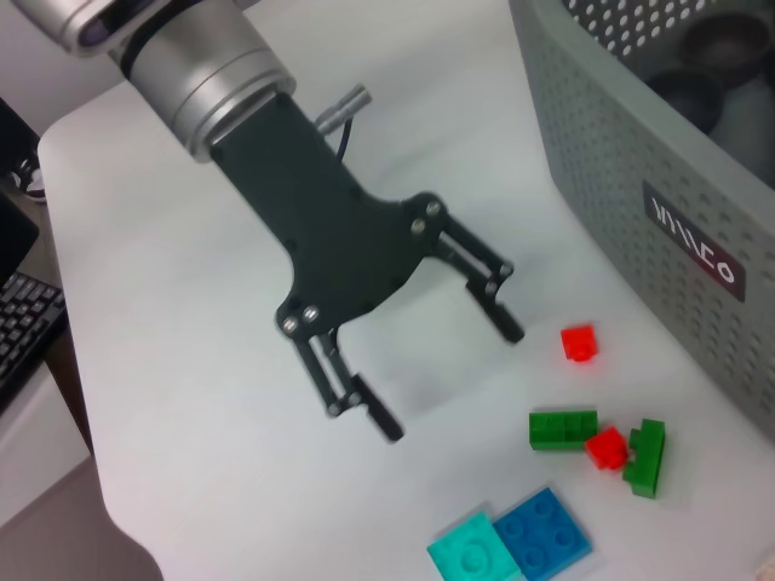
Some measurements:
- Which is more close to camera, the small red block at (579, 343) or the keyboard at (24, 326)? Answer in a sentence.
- Between the small red block at (579, 343) and the keyboard at (24, 326), the lens is nearest to the small red block.
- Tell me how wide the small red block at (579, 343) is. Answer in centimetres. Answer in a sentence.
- To grasp the small red block at (579, 343), the gripper must open about 1.5 cm.
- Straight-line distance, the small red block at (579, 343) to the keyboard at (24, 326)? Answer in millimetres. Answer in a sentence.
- The segment joining the small red block at (579, 343) and the keyboard at (24, 326) has a length of 638 mm.
